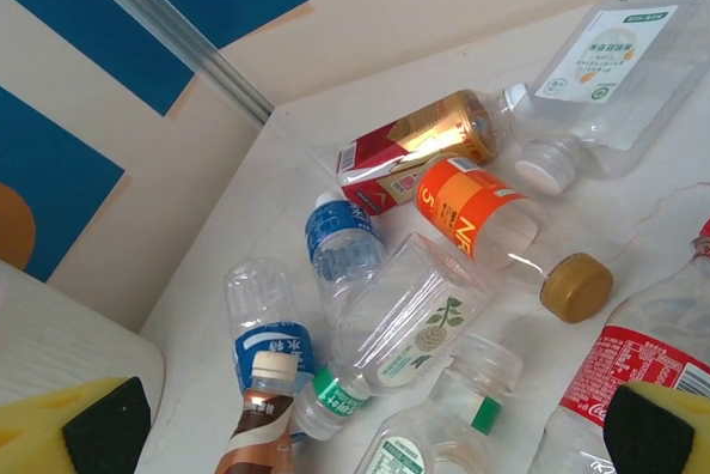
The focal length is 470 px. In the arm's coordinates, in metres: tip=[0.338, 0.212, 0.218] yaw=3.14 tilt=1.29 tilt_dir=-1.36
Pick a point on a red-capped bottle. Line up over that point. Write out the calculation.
Red-capped bottle: at (659, 366)
Going straight down, the gripper lands: below the picture
Error right in the picture ≈ 0.044 m
Error up in the picture ≈ 0.055 m
Picture right, in the arm's axes = (cos(yaw), sin(yaw)) = (cos(3.14), sin(3.14)) = (-1.000, 0.002)
Picture up, in the arm's axes = (-sin(yaw), cos(yaw)) = (-0.002, -1.000)
Move = error right × picture right + error up × picture up = 0.044 × (-1.000, 0.002) + 0.055 × (-0.002, -1.000) = (-0.044, -0.055) m
Target = tip + move = (0.338, 0.212) + (-0.044, -0.055) = (0.294, 0.157) m
Length of the move = √((-0.044)² + (-0.055)²) = 0.070 m
Lined up to begin with (within 0.02 m)? 0.070 ≥ 0.02, so no
